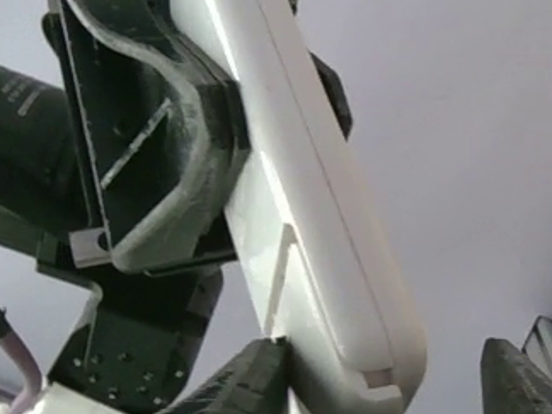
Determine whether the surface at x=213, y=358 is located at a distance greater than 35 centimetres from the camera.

yep

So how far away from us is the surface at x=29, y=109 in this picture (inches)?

11.9 inches

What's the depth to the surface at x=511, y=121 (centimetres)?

65.8 centimetres

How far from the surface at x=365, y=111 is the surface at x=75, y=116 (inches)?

18.2 inches

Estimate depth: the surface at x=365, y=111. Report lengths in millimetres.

673 millimetres

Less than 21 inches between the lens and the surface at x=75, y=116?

yep

